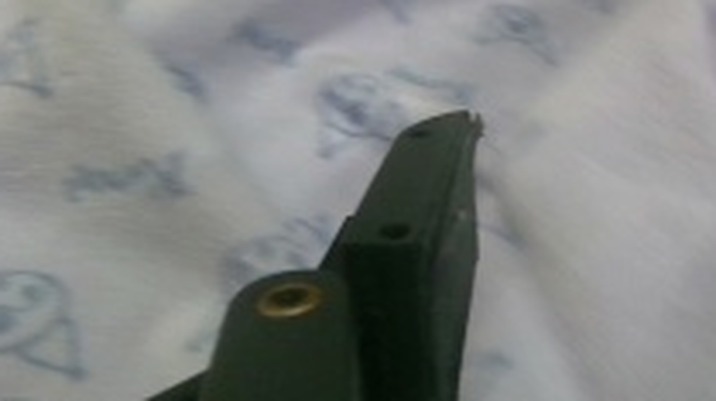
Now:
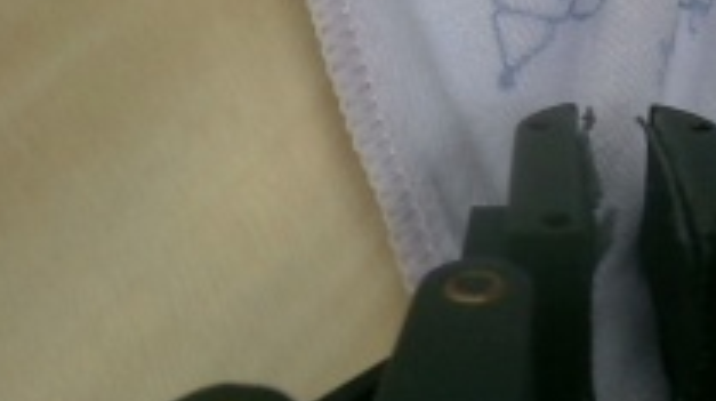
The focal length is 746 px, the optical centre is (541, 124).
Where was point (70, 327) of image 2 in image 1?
out of view
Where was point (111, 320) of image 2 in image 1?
out of view
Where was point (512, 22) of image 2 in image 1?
out of view
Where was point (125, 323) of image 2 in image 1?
out of view
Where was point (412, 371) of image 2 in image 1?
on the gripper
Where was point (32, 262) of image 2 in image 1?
out of view
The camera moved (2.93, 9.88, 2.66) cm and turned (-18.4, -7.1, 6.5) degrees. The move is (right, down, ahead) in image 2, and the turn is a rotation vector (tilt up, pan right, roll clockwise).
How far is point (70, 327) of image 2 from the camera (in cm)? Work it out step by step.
In image 1: out of view, so can't triangulate
Depth ≈ 9.8 cm
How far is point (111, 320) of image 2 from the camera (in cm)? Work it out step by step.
In image 1: out of view, so can't triangulate
Depth ≈ 10.0 cm
